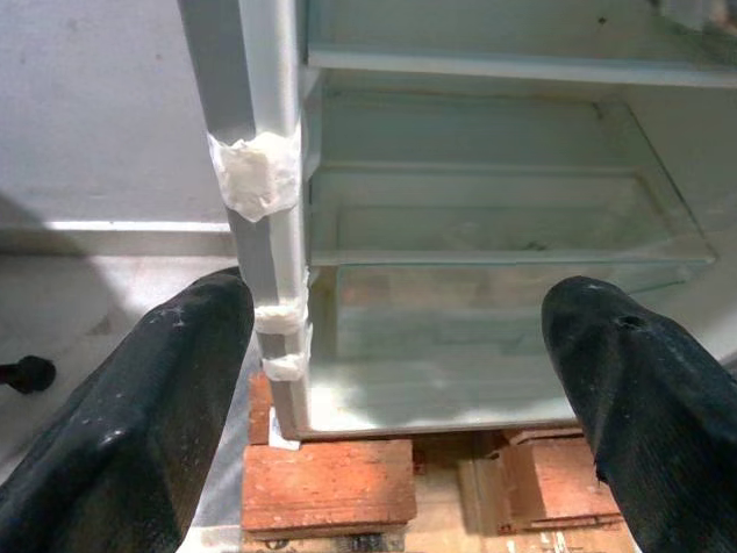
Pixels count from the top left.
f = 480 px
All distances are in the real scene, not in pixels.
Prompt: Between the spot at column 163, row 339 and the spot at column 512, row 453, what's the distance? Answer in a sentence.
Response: The spot at column 163, row 339 and the spot at column 512, row 453 are 65.9 cm apart.

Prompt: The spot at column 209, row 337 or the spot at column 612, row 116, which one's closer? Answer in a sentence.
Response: Comparing the spot at column 612, row 116 and the spot at column 209, row 337, the smaller distance from the camera belongs to the spot at column 209, row 337.

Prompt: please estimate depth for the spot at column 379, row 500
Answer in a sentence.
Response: Seen from the camera, the spot at column 379, row 500 lies at a depth of 55.1 cm.

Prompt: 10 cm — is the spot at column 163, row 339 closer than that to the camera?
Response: Yes

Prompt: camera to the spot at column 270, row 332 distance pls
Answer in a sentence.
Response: In this image, the depth of the spot at column 270, row 332 is roughly 30.4 cm.

